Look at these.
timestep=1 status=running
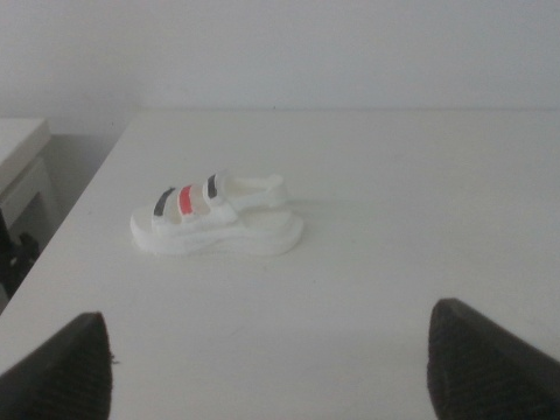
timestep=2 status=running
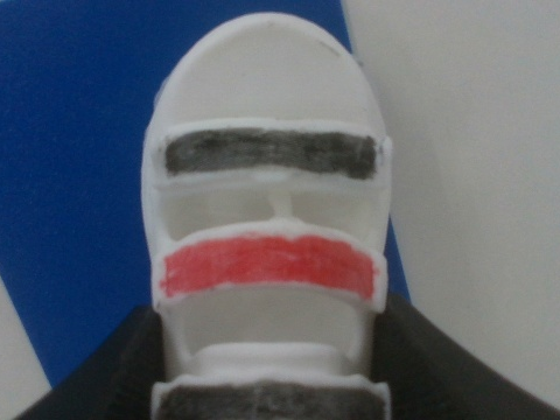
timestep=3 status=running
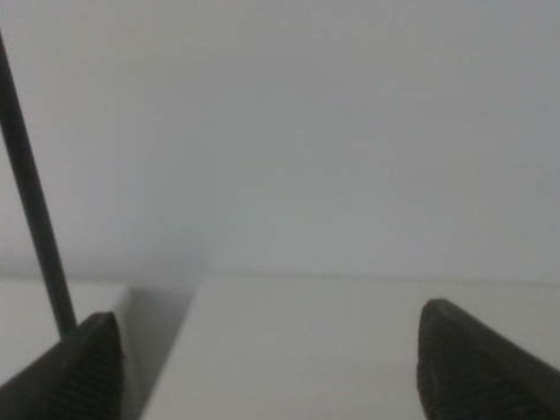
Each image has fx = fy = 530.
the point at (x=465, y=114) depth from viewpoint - 60.5 cm
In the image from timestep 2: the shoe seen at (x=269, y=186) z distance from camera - 10.1 cm
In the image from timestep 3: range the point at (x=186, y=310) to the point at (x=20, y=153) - 42.9 cm
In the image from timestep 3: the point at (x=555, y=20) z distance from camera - 55.1 cm
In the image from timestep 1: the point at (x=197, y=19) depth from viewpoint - 59.4 cm
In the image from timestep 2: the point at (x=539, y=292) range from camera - 20.0 cm
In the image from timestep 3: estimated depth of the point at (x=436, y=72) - 58.7 cm
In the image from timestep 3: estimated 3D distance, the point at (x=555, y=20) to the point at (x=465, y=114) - 12.2 cm
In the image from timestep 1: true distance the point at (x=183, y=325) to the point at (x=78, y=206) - 19.5 cm
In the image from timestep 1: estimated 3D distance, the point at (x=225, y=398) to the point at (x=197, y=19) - 44.5 cm
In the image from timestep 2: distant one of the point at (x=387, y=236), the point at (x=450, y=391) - the point at (x=387, y=236)
